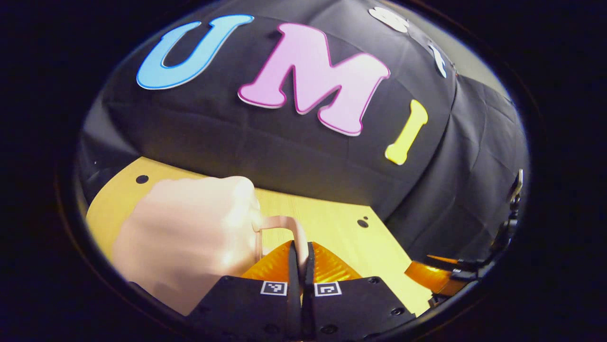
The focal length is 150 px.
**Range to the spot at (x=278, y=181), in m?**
I'd say 0.505m.

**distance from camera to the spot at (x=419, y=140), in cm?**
Roughly 51.8cm.

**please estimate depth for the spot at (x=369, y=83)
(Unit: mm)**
Somewhere near 335mm.

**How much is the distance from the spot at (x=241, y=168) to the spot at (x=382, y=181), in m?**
roughly 0.550m

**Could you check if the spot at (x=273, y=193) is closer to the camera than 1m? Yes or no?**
Yes

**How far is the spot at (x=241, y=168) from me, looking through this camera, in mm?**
It's about 442mm away.

